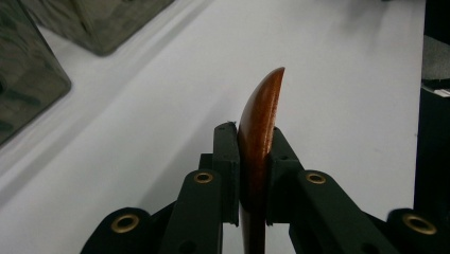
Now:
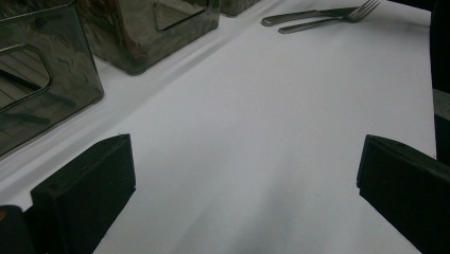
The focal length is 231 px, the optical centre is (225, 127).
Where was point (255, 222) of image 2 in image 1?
hidden
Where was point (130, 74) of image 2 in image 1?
[98, 55]
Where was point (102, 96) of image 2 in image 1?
[70, 88]
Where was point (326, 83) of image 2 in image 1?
[317, 55]
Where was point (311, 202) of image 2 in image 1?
hidden
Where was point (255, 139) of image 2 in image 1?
hidden
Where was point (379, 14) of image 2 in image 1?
out of view
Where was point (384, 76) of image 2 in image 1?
[378, 44]
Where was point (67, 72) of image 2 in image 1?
[20, 70]
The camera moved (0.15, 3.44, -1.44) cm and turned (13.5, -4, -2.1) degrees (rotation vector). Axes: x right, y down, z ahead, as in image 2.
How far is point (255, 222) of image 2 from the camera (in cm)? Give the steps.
Match in image 1: hidden, so can't triangulate
Estimated depth ≈ 14.2 cm
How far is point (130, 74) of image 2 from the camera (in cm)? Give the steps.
Match in image 1: (98, 55)
Lens distortion: small
Corrected for the turn = (98, 55) rotated by (-13.5, 4, 2.1) degrees = (125, 109)
Disparity in y = 109 − 74 = 35 px
Pixels from centre = 109 − 127 = -18 px
Depth = (focal length × move down − pixels from centre × move ahead) / disparity = (231 × 3.44 − (-18) × (-1.44)) / 35 = (794.64 − 25.92) / 35 = 768.72 / 35 = 22.0 cm
